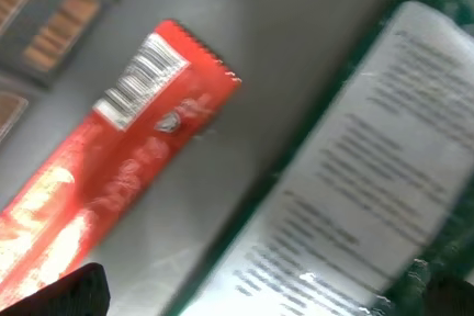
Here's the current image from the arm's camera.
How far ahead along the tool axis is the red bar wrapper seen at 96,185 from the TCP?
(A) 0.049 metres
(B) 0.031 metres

B

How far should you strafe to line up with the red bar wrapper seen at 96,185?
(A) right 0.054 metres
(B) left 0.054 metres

B

